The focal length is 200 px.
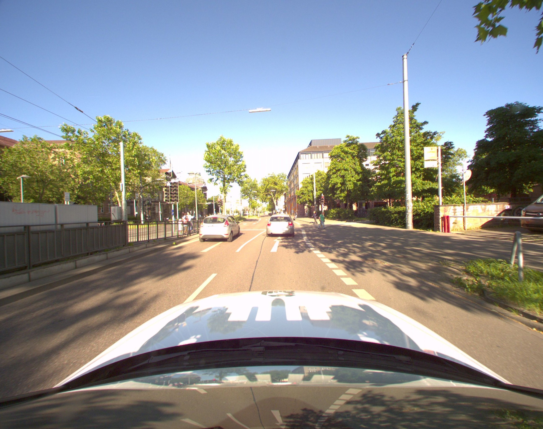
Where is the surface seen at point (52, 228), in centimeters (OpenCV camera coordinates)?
(-543, 37, 495)

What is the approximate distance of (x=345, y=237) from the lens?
11.9 m

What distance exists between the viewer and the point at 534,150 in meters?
17.0

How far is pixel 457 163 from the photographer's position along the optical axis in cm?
4002

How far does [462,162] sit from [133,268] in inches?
2011

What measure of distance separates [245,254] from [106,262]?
4.18m

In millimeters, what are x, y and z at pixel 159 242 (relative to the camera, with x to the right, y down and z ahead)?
(-5310, 1307, 9292)

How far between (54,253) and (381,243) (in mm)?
10811

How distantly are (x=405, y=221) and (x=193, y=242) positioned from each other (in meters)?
15.2

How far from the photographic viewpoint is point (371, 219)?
2034 centimetres

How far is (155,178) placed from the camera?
4193 cm

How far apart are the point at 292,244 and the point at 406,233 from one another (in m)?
7.12

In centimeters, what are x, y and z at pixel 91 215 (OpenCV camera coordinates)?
(-547, 6, 603)

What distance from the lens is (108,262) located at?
601 centimetres

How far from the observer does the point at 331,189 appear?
30.3 metres

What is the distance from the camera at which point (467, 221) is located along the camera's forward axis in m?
11.6

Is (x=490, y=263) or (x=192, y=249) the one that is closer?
(x=490, y=263)

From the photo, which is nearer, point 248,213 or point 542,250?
point 542,250

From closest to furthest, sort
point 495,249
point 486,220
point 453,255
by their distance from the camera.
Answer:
point 453,255
point 495,249
point 486,220

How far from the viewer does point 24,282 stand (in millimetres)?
4127

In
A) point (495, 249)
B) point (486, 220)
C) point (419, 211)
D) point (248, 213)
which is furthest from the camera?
point (248, 213)

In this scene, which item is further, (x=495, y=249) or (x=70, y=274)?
(x=495, y=249)

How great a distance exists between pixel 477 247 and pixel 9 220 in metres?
12.9
